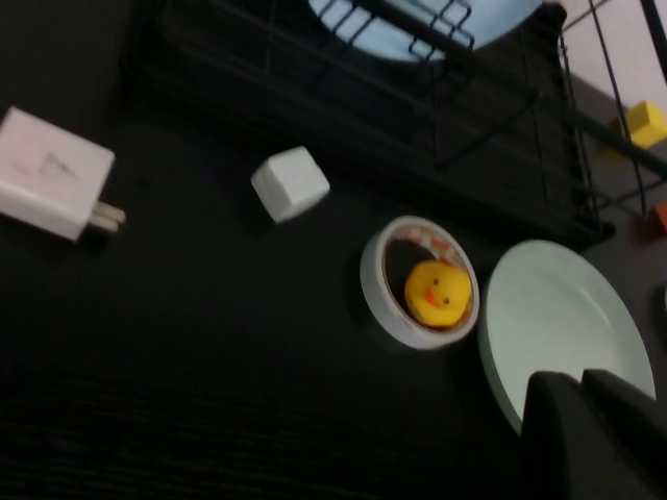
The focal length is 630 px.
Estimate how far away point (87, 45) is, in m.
0.384
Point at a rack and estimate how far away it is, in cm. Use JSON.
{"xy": [498, 169], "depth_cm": 54.9}
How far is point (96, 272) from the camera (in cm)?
32.7
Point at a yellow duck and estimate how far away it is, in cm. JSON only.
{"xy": [439, 289], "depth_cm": 41.3}
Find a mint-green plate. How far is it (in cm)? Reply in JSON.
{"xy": [554, 317], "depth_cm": 53.5}
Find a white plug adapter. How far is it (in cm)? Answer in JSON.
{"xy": [54, 171], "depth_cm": 30.7}
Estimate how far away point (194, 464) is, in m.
0.315
